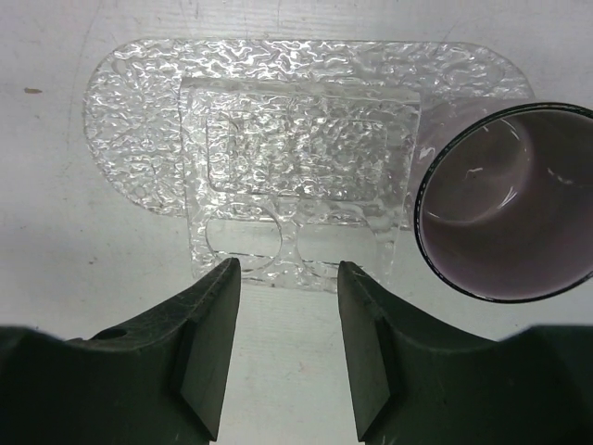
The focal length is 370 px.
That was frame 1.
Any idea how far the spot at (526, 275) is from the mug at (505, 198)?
About 2.8 inches.
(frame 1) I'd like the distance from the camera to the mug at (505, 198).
About 8.9 inches.
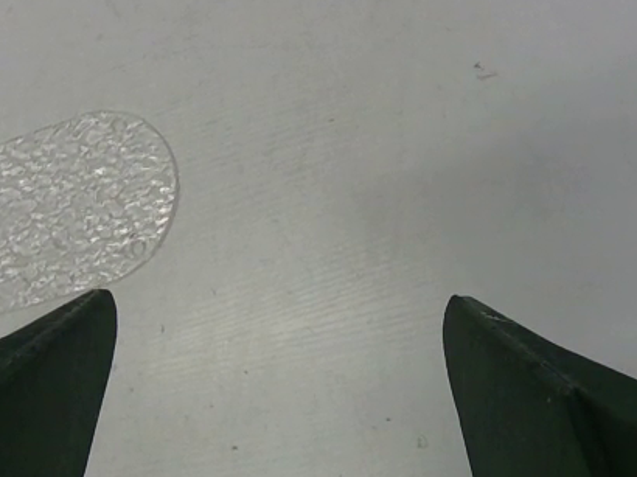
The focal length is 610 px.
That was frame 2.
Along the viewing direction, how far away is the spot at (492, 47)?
About 13.7 inches.
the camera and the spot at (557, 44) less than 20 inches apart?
Yes.
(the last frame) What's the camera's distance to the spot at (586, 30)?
About 13.3 inches.
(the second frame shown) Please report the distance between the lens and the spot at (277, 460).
About 13.0 inches.
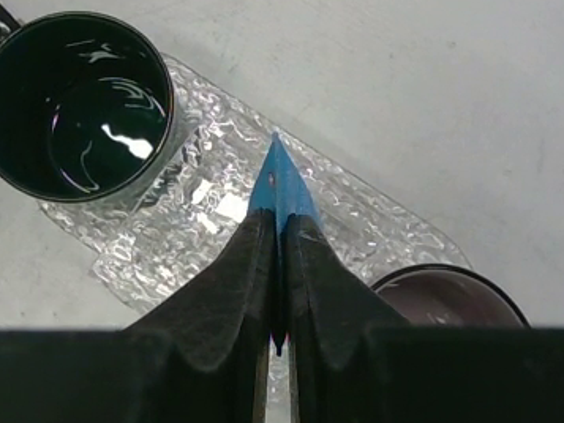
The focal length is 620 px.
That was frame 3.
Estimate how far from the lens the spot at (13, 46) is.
About 10.9 inches.
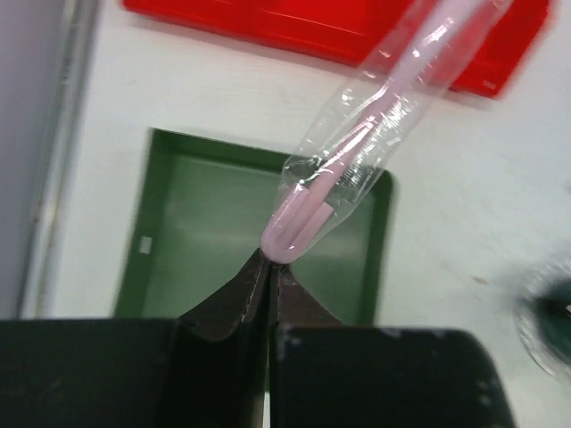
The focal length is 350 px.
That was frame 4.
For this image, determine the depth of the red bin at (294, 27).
About 12.2 inches.
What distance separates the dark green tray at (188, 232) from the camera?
About 12.8 inches.
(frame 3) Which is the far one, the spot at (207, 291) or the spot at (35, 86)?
The spot at (35, 86).
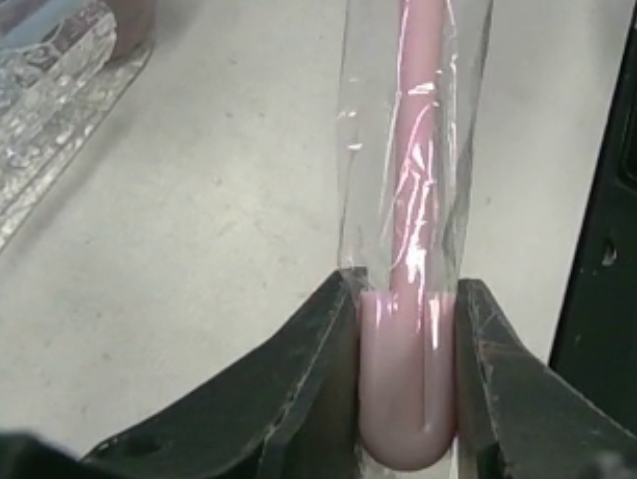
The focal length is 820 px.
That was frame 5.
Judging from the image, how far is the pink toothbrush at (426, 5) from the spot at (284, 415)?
About 3.1 inches.
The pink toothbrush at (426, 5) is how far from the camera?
About 5.3 inches.
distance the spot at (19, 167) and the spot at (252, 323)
About 5.3 inches.
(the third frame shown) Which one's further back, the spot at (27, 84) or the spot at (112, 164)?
The spot at (112, 164).
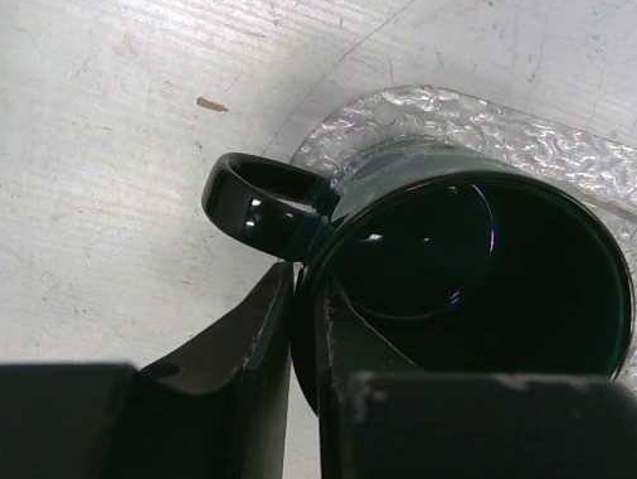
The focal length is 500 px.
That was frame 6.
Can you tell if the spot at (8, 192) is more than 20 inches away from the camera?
No.
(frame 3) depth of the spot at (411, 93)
About 14.7 inches.
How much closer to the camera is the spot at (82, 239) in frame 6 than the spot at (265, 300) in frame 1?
3.1 inches.
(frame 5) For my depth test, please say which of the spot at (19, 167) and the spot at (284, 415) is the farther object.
The spot at (19, 167).
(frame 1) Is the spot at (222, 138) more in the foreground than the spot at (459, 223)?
Yes.
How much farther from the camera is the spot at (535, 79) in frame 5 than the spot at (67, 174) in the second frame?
4.6 inches.
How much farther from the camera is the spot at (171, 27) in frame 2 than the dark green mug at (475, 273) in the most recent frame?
7.9 inches.
